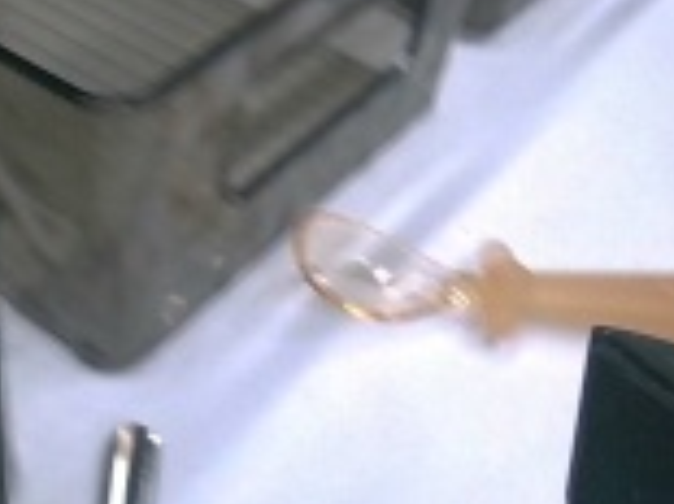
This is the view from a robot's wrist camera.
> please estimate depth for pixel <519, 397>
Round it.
~23 cm.
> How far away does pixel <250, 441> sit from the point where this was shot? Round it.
~21 cm.
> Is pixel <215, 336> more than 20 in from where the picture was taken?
No.
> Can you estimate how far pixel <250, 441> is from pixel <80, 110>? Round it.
~9 cm.
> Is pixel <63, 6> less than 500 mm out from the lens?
Yes.
